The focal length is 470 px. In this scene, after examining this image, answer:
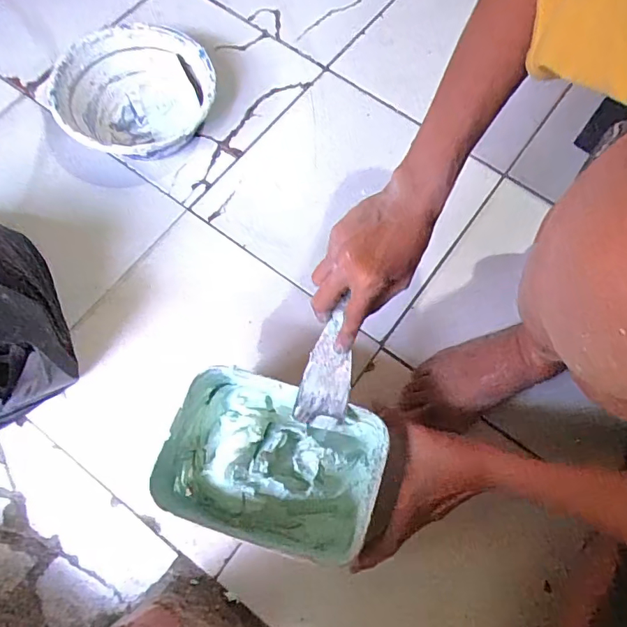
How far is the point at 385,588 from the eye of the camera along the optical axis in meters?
0.470

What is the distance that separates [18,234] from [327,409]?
16.68 inches

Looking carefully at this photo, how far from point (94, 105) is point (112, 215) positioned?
0.156 m

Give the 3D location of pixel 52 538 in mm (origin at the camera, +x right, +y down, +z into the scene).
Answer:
(-262, 226, 470)

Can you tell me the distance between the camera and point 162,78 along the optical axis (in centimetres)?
63.3

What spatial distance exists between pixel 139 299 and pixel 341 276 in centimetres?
29.6

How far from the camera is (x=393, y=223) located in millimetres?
378

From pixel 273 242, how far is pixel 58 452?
33.5 centimetres

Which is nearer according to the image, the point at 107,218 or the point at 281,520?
the point at 281,520

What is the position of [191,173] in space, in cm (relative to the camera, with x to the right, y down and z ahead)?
(-16.0, -18.4, 61.4)

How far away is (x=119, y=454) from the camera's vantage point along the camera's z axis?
50.4 cm

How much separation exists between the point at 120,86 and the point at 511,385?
0.623 meters

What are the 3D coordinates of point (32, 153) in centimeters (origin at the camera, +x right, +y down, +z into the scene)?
(-36.7, -20.9, 61.1)

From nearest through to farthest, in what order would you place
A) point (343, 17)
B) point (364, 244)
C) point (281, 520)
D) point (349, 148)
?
point (364, 244)
point (281, 520)
point (349, 148)
point (343, 17)

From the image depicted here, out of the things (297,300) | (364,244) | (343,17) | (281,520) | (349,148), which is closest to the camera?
(364,244)

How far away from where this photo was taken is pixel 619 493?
13.63 inches

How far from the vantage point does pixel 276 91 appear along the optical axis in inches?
26.03

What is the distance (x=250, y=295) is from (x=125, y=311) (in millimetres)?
149

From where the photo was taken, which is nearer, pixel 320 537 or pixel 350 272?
pixel 350 272

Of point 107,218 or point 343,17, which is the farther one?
point 343,17

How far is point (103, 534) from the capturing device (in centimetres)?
47.4

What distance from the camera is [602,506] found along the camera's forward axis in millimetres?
346

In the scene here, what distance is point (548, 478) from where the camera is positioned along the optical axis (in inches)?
14.80
